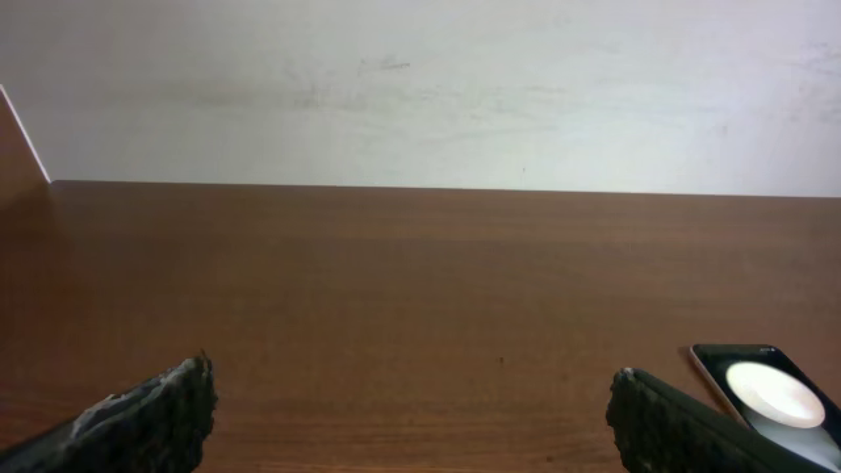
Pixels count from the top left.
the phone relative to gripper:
25cm right, then 16cm down, then 15cm forward
